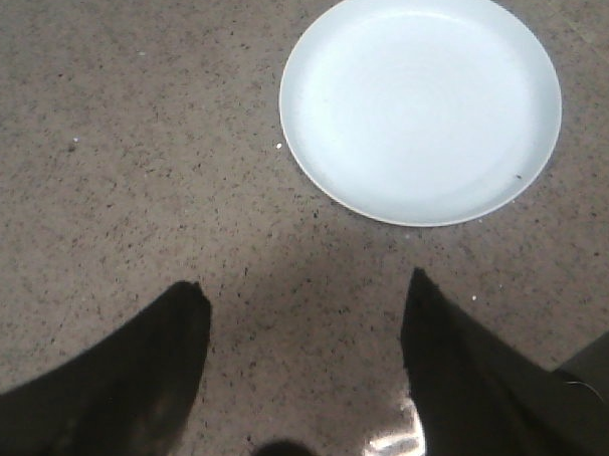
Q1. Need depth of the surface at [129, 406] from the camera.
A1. 0.081 meters

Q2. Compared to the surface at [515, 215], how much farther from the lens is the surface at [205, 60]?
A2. 0.052 meters

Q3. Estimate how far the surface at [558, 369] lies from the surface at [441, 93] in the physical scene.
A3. 0.187 meters

